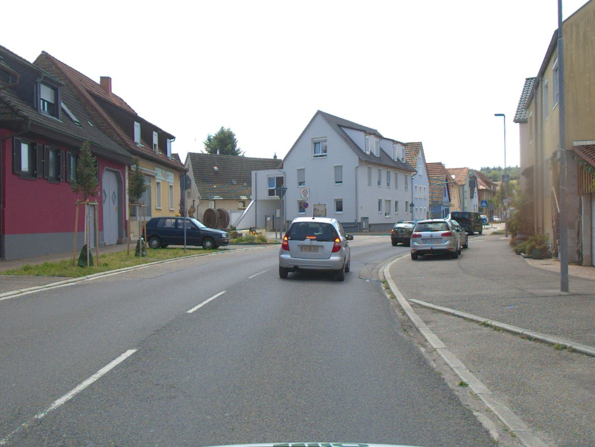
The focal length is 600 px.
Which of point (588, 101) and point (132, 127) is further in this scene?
point (132, 127)

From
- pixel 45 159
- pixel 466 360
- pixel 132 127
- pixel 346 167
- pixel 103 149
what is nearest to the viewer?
pixel 466 360

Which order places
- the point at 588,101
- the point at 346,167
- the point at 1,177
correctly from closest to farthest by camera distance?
the point at 588,101 < the point at 1,177 < the point at 346,167

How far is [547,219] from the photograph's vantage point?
23460 millimetres

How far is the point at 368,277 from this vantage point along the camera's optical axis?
55.6ft

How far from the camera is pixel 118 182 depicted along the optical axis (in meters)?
31.9

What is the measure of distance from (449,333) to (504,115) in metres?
36.8

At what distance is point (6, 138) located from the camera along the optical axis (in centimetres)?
1948

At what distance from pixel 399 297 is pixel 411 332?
361 cm

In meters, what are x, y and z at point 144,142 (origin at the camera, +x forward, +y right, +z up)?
(37.75, -9.67, 4.84)

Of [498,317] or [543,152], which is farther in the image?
[543,152]

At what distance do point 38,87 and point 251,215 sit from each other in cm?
4827

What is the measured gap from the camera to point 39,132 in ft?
68.6

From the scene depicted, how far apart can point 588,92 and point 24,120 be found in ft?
57.8

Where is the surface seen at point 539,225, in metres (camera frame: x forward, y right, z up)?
(26.42, 10.59, -0.06)

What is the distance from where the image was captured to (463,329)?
8813 mm

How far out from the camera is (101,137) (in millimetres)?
30038

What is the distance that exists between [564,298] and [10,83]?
56.1 ft

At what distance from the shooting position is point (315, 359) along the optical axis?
6.74m

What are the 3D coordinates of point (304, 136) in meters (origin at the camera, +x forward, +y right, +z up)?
(59.90, 0.64, 8.31)

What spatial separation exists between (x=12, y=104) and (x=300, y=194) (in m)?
38.6

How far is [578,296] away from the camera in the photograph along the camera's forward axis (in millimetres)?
10707

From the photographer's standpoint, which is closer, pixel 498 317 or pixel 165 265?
pixel 498 317
